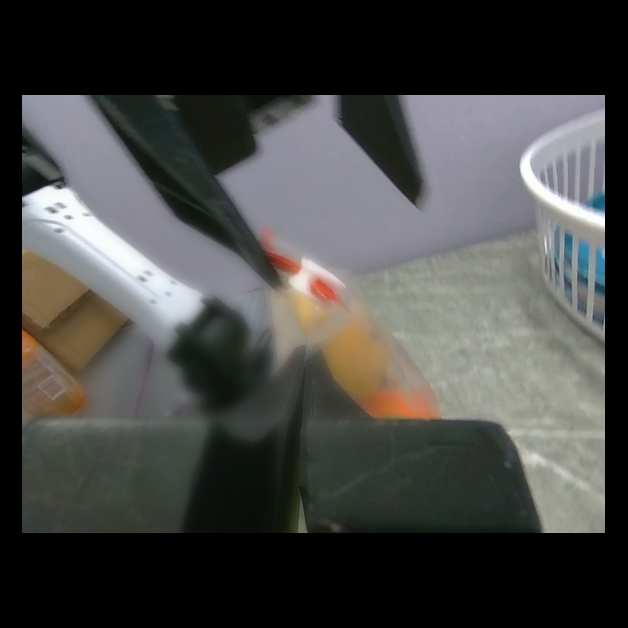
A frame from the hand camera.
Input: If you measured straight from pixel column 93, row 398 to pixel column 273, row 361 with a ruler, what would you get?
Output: 0.326 m
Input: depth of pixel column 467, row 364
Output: 0.426 m
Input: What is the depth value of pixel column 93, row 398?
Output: 0.597 m
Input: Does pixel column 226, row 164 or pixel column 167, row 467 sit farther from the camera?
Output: pixel column 226, row 164
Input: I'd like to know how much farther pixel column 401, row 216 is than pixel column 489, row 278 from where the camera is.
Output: 0.092 m
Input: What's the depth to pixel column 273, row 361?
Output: 0.536 m
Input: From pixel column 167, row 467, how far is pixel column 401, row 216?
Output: 0.644 m
